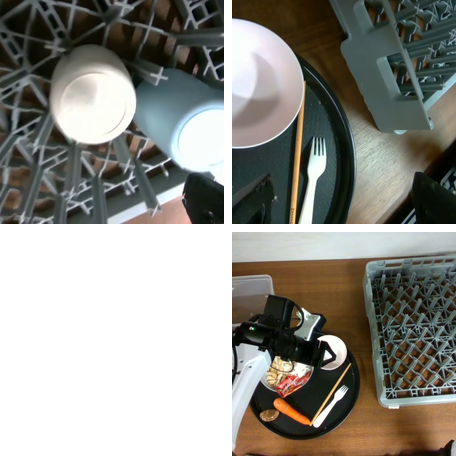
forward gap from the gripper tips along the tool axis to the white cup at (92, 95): 6.0cm.
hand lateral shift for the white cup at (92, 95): 0.5cm right.
